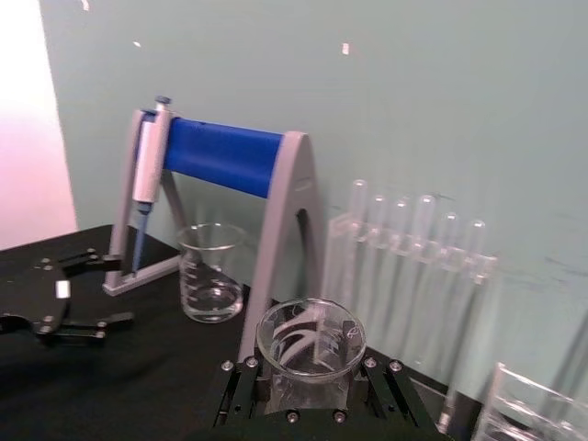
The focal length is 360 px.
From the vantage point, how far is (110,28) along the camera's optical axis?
0.678 metres

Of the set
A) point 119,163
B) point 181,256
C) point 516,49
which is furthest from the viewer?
point 119,163

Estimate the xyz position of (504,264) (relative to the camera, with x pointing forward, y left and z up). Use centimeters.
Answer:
(35.1, -20.8, -4.2)

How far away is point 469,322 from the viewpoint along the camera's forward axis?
0.388 m

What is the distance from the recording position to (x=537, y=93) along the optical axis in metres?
0.301

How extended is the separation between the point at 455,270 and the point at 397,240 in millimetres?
60

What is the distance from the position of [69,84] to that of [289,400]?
96.0 centimetres

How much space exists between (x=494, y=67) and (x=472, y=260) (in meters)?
0.171

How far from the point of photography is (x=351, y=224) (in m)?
0.383

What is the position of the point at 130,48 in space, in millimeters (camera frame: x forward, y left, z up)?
(655, 295, 315)

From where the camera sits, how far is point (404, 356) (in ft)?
1.466

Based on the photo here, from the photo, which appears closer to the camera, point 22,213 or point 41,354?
point 41,354

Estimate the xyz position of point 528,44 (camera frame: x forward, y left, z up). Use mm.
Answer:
(297, -196, 146)

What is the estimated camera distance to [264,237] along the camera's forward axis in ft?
1.236

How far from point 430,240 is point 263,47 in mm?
322

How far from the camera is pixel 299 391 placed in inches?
5.35

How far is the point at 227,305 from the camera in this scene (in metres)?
0.510

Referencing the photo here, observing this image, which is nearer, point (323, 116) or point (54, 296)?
point (54, 296)

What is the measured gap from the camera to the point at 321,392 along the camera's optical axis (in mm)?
136

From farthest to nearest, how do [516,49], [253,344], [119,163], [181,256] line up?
[119,163], [181,256], [253,344], [516,49]

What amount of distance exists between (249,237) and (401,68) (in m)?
0.345

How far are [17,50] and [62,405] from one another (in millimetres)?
844
